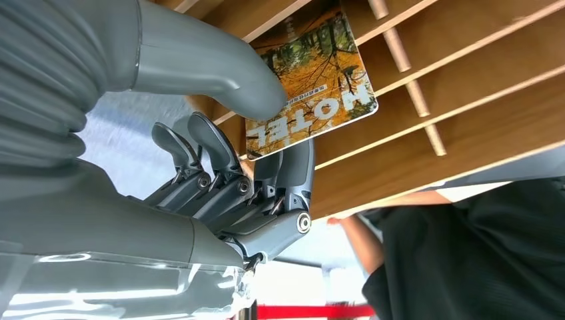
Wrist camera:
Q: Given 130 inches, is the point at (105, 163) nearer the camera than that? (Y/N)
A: Y
